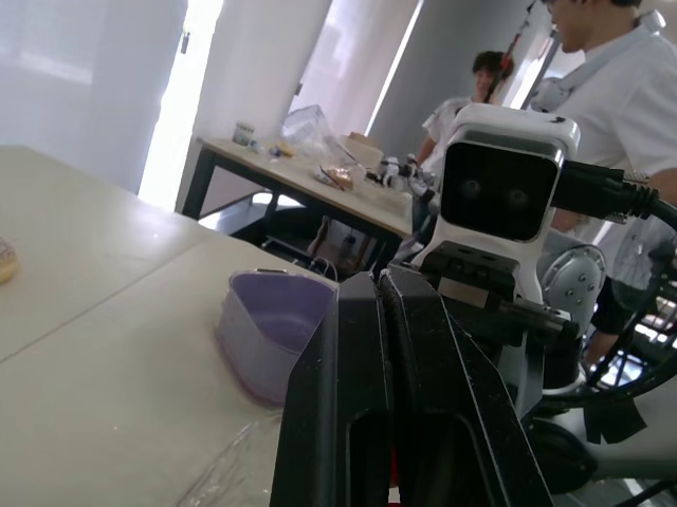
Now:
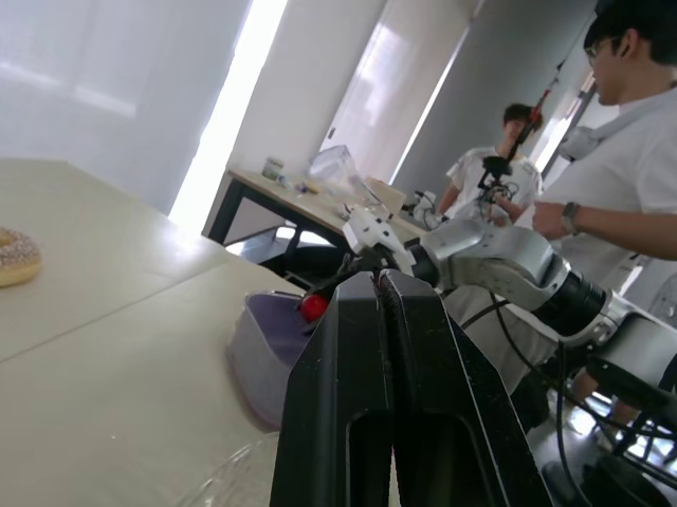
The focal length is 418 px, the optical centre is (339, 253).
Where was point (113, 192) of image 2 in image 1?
[80, 175]
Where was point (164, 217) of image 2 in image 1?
[134, 196]
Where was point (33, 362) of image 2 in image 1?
[23, 365]
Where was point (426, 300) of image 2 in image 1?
on the gripper
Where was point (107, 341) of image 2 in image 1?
[95, 335]
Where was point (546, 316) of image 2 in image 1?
moved
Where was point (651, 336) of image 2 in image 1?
moved
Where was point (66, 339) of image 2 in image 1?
[53, 337]
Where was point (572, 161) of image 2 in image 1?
[545, 112]
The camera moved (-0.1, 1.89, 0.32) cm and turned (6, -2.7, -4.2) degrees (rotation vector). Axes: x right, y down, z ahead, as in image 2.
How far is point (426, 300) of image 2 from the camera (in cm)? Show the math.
In image 1: it moves with the camera, so can't triangulate
Depth ~ 7.5 cm
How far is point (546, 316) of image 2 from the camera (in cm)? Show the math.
In image 1: it moved, so can't triangulate
Depth ~ 38.7 cm
